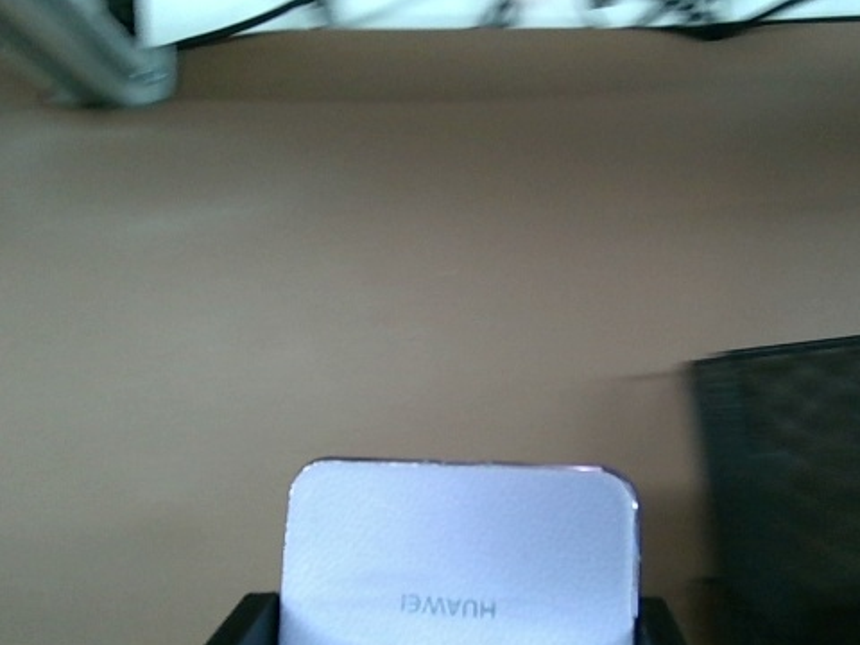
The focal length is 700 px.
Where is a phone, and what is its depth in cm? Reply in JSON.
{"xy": [459, 595], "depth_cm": 14.0}
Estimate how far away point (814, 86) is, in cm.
45.9
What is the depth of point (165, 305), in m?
0.439
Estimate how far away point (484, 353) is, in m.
0.440
